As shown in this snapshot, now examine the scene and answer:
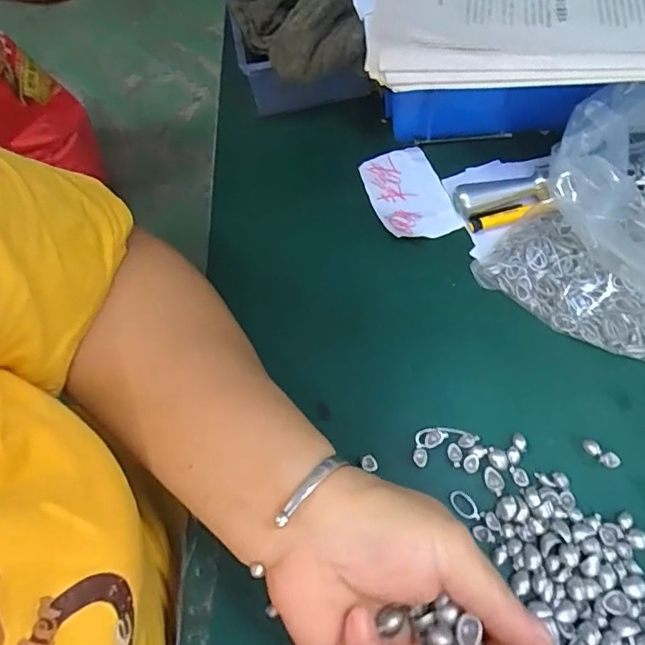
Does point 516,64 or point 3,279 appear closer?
point 3,279

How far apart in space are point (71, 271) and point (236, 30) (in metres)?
0.234

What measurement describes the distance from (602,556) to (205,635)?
20.1cm

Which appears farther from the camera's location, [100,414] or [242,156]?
[242,156]

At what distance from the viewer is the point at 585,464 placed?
28.1 cm

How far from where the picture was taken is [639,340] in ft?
0.946

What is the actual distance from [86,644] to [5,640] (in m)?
0.030

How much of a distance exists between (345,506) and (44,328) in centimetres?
14.8

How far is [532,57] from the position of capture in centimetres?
25.6

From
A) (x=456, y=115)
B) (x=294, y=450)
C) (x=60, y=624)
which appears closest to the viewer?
(x=60, y=624)

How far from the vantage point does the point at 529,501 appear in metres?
0.272

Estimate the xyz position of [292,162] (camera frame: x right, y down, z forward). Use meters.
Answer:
(-0.020, -0.123, 0.388)

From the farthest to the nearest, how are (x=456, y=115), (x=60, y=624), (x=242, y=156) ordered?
(x=242, y=156)
(x=456, y=115)
(x=60, y=624)

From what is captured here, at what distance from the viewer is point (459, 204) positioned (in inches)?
13.18

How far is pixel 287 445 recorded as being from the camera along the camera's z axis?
0.789ft

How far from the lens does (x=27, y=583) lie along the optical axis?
196 millimetres

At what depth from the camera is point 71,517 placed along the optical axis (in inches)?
8.26

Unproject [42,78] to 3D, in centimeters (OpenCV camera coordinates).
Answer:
(-63.9, -57.8, 125.8)

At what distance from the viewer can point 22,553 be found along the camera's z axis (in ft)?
0.636

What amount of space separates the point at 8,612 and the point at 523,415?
24.1 cm

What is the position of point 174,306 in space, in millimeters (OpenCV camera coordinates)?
(-72, -11, 281)

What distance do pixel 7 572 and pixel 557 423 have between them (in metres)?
0.256

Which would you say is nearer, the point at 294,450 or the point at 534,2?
the point at 294,450
